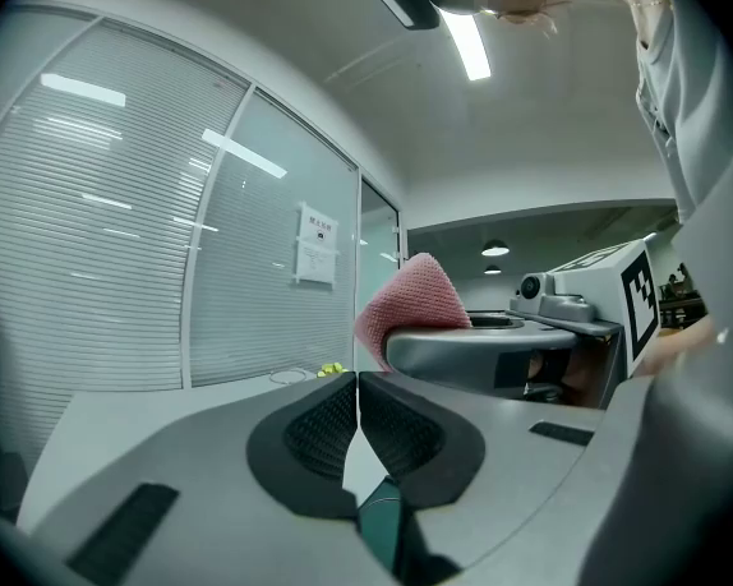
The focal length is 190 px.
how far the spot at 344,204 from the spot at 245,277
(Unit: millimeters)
933 millimeters
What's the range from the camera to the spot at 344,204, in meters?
1.375 meters
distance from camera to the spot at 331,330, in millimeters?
1251 millimeters
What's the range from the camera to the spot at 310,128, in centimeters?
104.5 centimeters
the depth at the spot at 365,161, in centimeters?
165.4 centimeters
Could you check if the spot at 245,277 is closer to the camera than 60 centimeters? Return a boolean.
false
